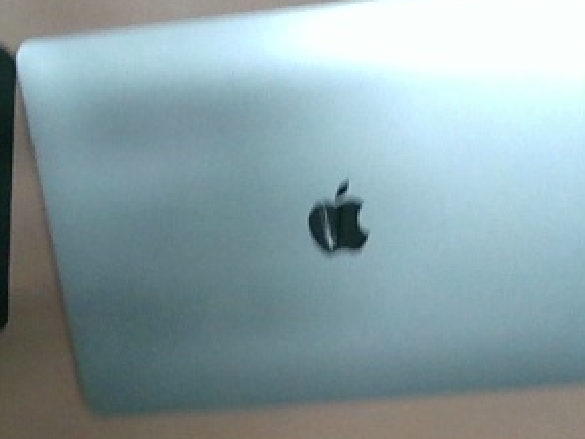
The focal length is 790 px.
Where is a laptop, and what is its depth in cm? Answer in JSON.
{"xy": [362, 198], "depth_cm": 40.7}
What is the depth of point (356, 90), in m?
0.392
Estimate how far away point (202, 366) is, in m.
0.442
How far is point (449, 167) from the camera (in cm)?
39.9
